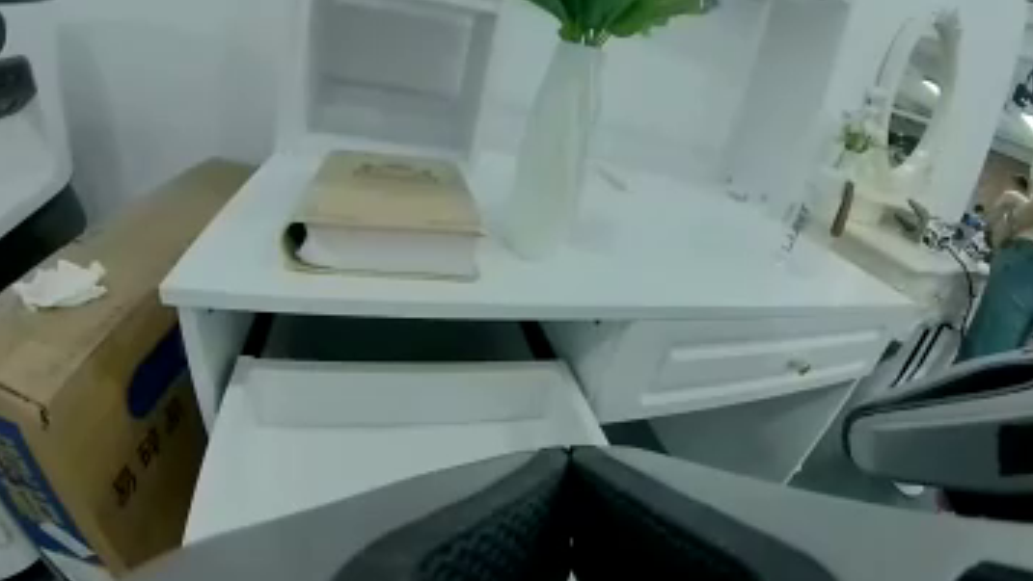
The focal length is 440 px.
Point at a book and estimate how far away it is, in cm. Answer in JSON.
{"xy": [371, 215], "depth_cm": 34.0}
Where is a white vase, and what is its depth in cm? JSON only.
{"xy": [559, 128], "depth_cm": 38.1}
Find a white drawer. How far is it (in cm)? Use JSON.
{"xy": [643, 368], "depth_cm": 45.9}
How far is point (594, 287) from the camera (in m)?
0.419
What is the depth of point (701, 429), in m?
1.063
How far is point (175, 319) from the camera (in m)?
0.389
